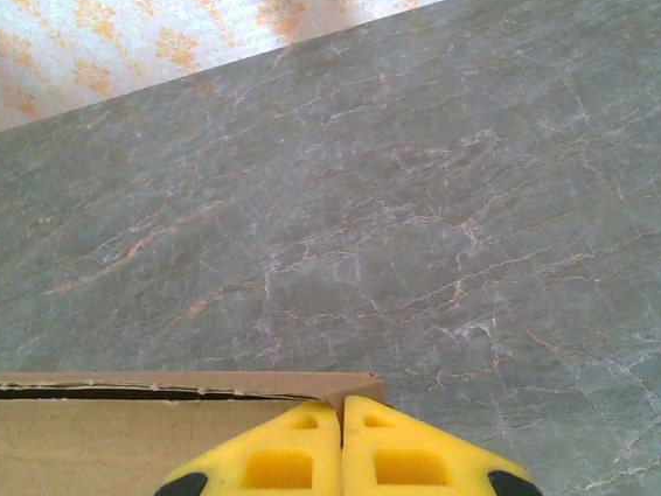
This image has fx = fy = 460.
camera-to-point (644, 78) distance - 31 cm
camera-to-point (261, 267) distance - 35 cm
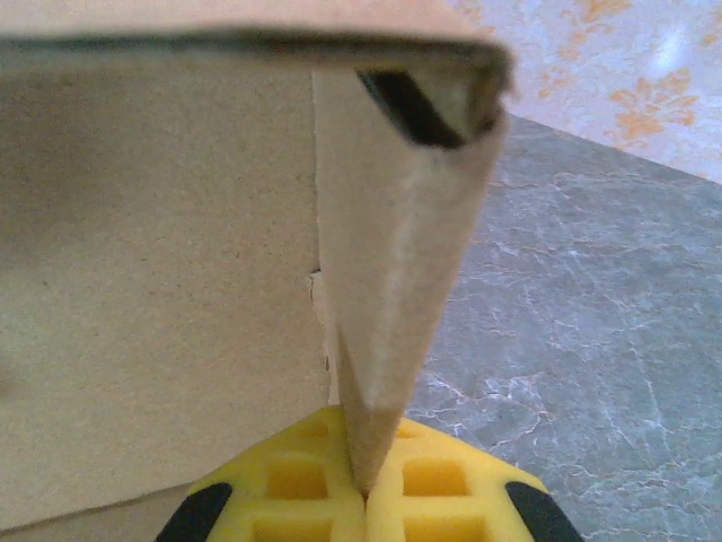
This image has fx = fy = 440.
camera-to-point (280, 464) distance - 7 cm
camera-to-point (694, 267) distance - 27 cm
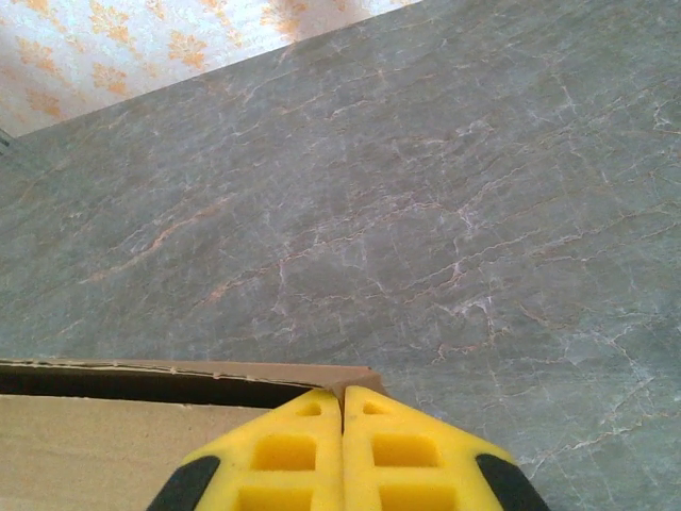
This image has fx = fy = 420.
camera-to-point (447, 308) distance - 27 cm
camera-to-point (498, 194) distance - 30 cm
